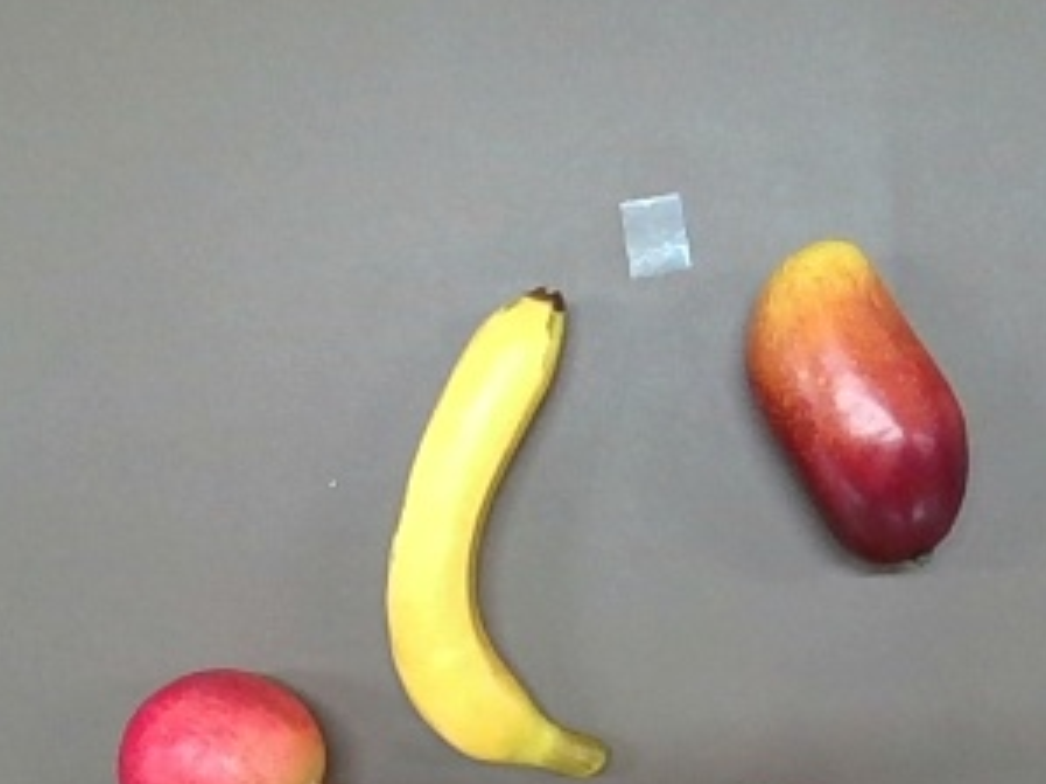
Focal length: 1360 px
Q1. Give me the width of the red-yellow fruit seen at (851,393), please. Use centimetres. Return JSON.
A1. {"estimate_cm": 6.1}

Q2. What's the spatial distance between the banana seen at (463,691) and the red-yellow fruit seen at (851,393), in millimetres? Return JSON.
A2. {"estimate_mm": 181}

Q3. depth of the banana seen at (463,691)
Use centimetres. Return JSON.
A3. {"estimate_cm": 51.9}

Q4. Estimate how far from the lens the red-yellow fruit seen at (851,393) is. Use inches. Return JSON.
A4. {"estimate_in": 18.9}

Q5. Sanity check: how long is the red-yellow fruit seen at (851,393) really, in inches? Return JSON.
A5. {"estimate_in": 4.5}

